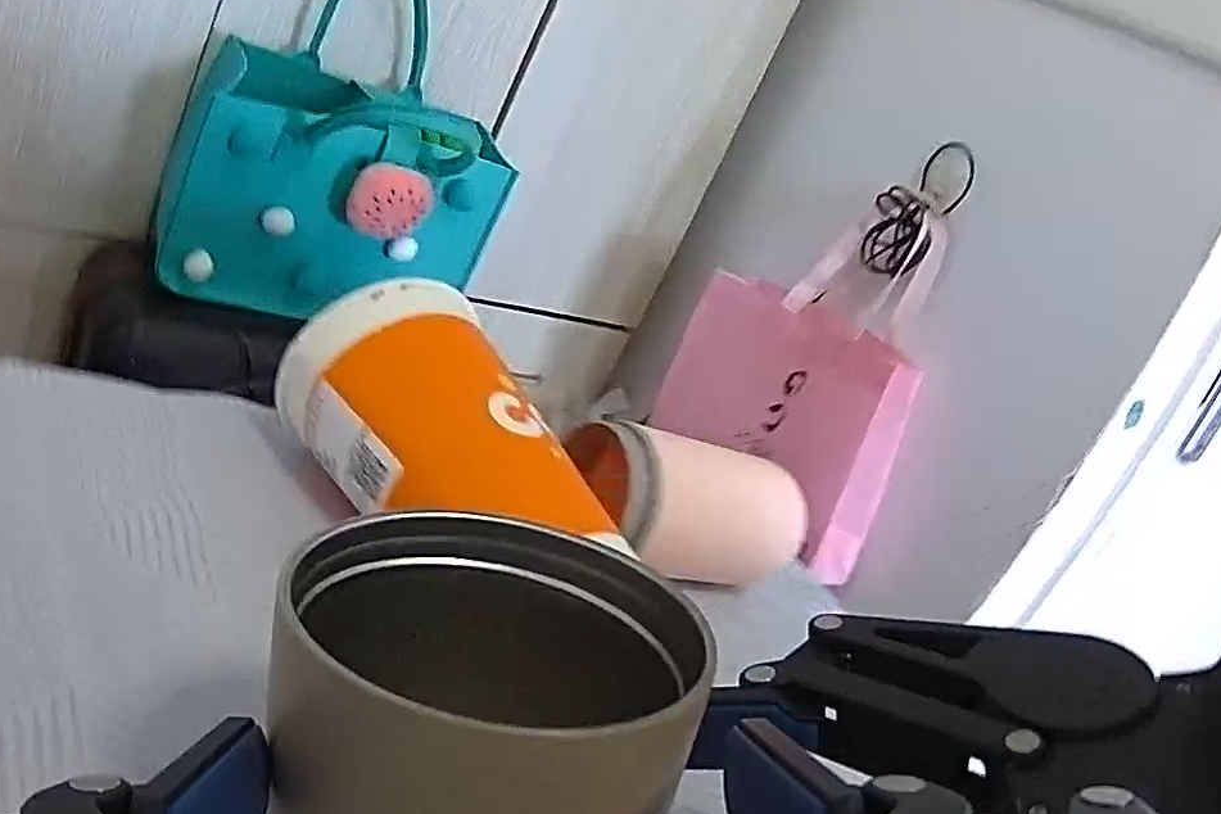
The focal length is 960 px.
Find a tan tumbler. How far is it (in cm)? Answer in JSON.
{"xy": [545, 672], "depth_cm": 17.8}
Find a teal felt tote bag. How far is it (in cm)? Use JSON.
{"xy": [310, 185], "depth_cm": 77.3}
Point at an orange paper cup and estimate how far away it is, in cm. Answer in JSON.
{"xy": [396, 388], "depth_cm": 32.2}
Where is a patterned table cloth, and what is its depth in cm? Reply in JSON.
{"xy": [25, 591], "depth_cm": 25.3}
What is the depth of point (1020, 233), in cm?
85.7
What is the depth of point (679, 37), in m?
1.063
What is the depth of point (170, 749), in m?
0.235
